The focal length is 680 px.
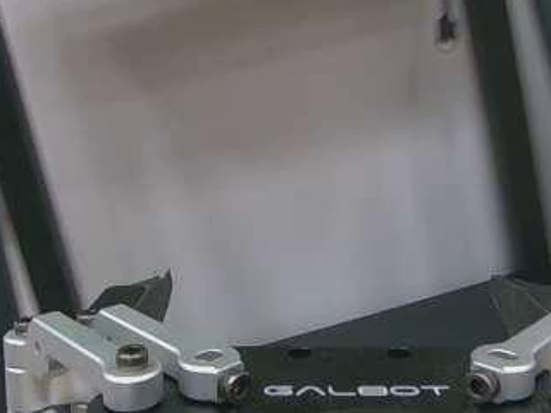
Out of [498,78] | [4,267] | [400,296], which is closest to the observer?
[4,267]

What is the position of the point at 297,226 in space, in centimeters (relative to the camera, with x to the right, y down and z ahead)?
(2.8, 2.4, 87.2)

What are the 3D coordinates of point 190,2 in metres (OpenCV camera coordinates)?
(-0.102, -0.246, 0.793)

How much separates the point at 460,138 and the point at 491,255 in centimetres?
16.6

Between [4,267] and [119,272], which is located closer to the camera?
[4,267]

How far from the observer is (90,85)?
810mm

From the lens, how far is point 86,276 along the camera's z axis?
34.06 inches

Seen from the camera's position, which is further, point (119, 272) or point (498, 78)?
point (119, 272)

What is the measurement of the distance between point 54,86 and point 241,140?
9.23 inches

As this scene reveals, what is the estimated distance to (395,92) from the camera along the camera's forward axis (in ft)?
2.747

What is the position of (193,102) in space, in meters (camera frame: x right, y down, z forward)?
(-0.100, -0.129, 0.823)

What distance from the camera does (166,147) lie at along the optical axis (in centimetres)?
83.5

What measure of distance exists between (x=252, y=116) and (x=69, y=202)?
24.9 centimetres

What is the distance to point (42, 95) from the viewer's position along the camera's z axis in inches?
31.85

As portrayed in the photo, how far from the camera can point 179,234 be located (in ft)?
2.833

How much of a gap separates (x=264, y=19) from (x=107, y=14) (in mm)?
187

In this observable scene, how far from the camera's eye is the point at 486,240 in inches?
35.27

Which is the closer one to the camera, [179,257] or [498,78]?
[498,78]

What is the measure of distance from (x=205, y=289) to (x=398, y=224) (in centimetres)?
26.3

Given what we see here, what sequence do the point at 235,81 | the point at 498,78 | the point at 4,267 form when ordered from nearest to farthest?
the point at 4,267, the point at 498,78, the point at 235,81

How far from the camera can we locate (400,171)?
2.834 ft

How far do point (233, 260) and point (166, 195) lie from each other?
12.0 cm

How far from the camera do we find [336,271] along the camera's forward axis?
0.890m
